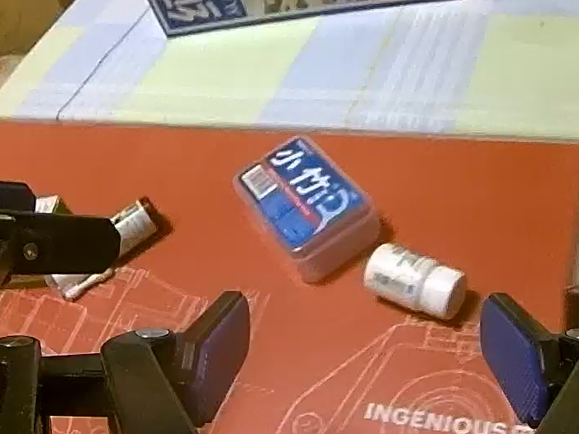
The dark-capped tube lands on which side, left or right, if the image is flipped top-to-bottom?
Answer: left
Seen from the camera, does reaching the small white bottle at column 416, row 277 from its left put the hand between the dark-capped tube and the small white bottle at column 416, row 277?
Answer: yes
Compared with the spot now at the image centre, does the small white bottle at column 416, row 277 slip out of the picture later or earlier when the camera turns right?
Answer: later
